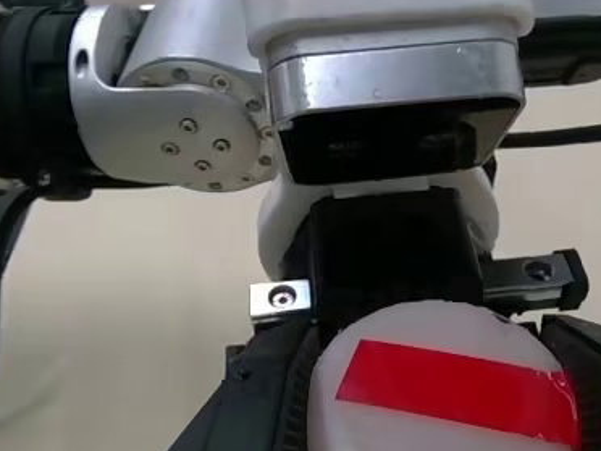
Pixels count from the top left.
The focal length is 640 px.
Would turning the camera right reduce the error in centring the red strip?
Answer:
Yes.
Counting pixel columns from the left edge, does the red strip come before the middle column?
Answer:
No.
